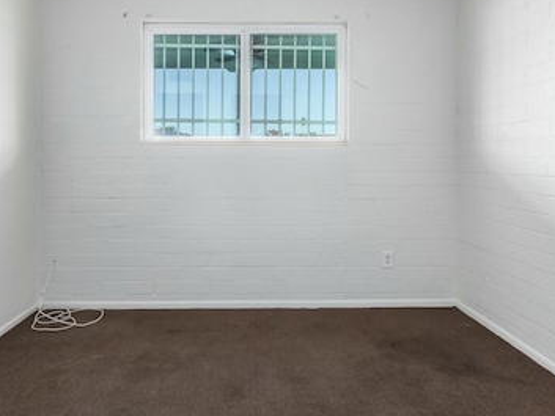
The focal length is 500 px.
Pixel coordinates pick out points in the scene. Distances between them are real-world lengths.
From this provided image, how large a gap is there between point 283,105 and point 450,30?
1.39 meters

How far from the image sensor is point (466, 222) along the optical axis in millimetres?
3810

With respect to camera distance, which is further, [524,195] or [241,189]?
[241,189]

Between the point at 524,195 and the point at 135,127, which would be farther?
the point at 135,127

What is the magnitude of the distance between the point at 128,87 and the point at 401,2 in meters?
2.17

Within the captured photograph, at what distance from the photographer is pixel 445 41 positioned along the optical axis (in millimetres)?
3826

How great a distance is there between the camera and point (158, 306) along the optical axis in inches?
150

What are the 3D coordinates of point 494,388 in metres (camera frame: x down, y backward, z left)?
(0.86, -2.62, -1.05)

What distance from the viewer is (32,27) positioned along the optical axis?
3443 millimetres

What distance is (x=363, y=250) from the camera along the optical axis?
3.90 meters

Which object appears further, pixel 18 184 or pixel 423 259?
pixel 423 259

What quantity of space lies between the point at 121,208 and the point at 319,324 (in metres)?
1.66

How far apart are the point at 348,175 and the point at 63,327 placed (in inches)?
89.5

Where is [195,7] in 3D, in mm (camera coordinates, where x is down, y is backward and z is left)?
(-1523, -3654, 620)

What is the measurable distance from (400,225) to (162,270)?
1.82 meters

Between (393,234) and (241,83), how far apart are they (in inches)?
64.4

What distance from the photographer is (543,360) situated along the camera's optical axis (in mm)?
2897

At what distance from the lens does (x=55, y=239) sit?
12.2 feet

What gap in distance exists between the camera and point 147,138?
12.3 feet

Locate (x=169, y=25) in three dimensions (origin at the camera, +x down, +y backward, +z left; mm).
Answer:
(-1407, -3724, 837)

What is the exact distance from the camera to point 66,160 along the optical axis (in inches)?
145
